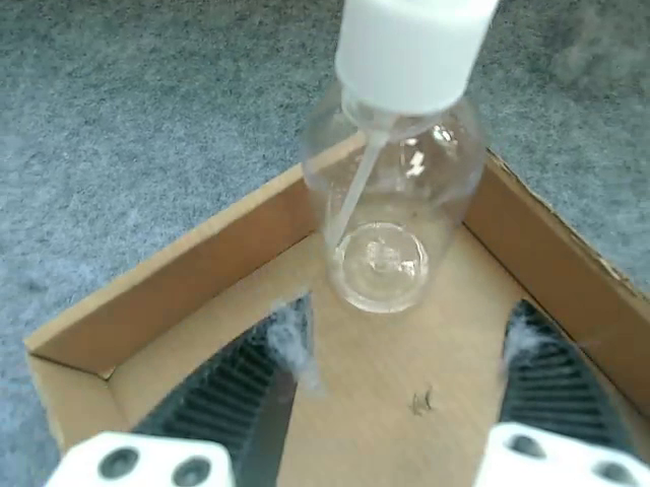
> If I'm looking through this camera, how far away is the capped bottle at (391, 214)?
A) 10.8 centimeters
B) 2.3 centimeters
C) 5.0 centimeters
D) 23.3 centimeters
A)
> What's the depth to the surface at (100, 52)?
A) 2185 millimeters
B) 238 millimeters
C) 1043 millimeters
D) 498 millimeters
B)
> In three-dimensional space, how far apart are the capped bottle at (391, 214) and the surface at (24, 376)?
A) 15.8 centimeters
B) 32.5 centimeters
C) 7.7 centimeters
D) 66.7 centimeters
A)
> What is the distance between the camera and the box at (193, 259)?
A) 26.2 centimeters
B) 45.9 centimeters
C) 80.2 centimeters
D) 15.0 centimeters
D)
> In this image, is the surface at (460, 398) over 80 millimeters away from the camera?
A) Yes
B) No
A)
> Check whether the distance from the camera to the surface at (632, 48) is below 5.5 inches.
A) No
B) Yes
A)
